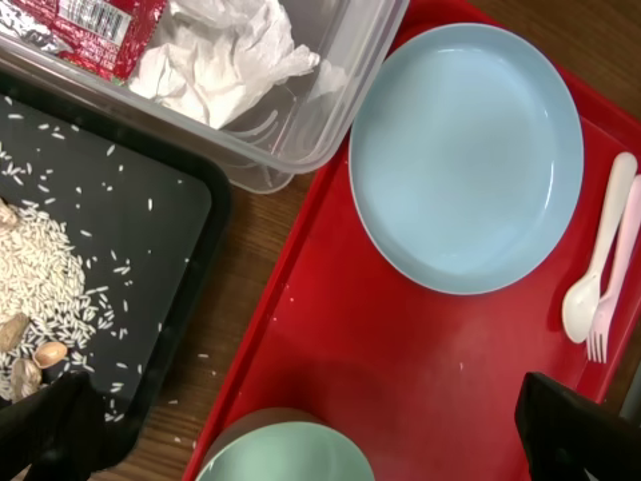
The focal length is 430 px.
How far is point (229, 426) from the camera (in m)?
0.286
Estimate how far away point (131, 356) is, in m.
0.273
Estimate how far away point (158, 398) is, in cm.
28.1
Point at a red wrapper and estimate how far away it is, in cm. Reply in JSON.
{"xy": [106, 27], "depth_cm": 22.3}
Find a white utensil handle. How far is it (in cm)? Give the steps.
Location: (622, 173)
Endpoints: (590, 273), (629, 154)
Size in the image = sqrt((629 - 590)**2 + (273 - 154)**2) = 125 px
Real size ~ 10.1 cm
Depth = focal length * real size / size in the image = 430 * 10.1 / 125 = 34.7 cm
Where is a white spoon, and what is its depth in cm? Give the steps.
Location: (581, 299)
Endpoints: (570, 337), (625, 152)
Size in the image = sqrt((625 - 570)**2 + (337 - 152)**2) = 193 px
Real size ~ 15.5 cm
Depth = focal length * real size / size in the image = 430 * 15.5 / 193 = 34.5 cm
